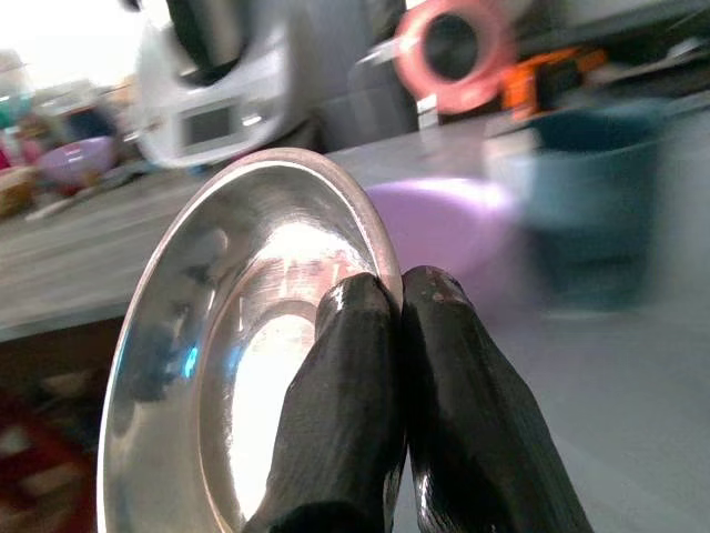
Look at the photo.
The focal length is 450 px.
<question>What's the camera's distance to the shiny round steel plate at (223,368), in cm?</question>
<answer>18.1 cm</answer>
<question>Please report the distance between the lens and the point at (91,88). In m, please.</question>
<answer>0.972 m</answer>
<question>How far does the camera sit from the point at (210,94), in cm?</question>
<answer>75.9 cm</answer>
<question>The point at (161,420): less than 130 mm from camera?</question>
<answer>no</answer>
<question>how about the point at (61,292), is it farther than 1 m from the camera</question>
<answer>no</answer>
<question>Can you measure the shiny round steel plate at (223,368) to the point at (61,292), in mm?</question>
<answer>388 mm</answer>
